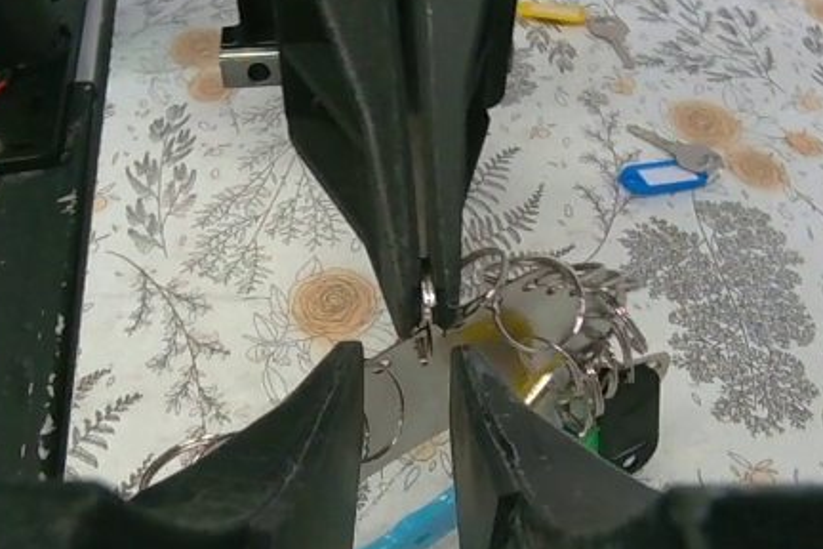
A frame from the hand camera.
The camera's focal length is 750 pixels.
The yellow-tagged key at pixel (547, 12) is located 0.385 m from the end effector's fingertips.
